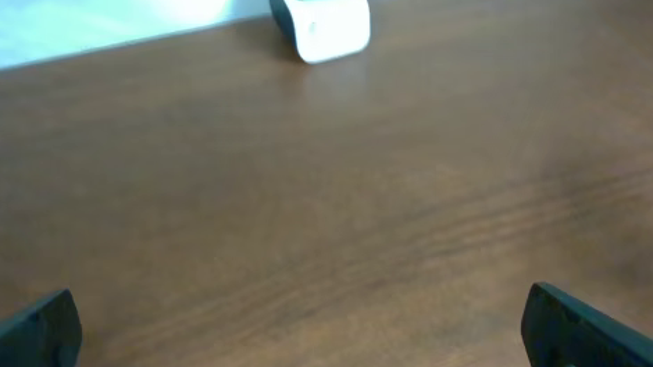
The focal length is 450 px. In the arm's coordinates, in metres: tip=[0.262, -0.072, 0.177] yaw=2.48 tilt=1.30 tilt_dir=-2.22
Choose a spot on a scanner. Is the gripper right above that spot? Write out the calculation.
Scanner: pixel (320, 4)
Spot straight below the gripper: below the image
Offset right in the image ≈ 0.010 m
Offset up in the image ≈ 0.416 m
Image right, in the arm's axes = (cos(yaw), sin(yaw)) = (cos(2.48), sin(2.48)) = (-0.789, 0.614)
Image up, in the arm's axes = (-sin(yaw), cos(yaw)) = (-0.614, -0.789)
Move = offset right × image right + offset up × image up = 0.010 × (-0.789, 0.614) + 0.416 × (-0.614, -0.789) = (-0.263, -0.322) m
Target = tip + move = (0.262, -0.072) + (-0.263, -0.322) = (-0.001, -0.394) m
Distance to move = √((-0.263)² + (-0.322)²) = 0.416 m
Lined up (within 0.02 m)? 0.416 ≥ 0.02, so no
